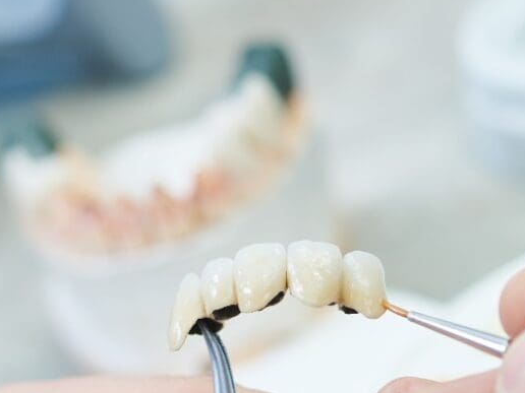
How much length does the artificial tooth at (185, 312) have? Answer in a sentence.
It measures roughly 13 millimetres.
